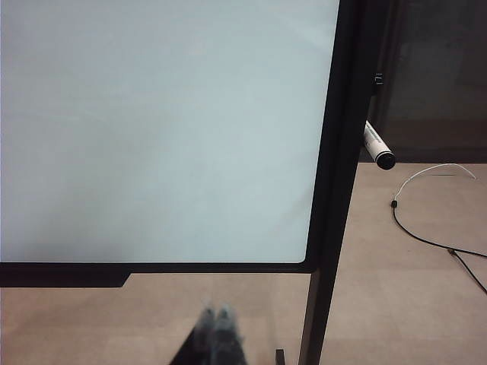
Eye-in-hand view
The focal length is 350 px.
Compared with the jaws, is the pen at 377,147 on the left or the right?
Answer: Right.
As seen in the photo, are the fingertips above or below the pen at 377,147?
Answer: Below.
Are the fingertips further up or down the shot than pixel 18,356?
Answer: Up.
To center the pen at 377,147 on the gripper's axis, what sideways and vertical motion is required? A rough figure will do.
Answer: Right: 0.13 metres, then down: 0.06 metres.
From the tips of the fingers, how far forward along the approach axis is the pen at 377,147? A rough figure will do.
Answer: Approx. 0.24 metres.
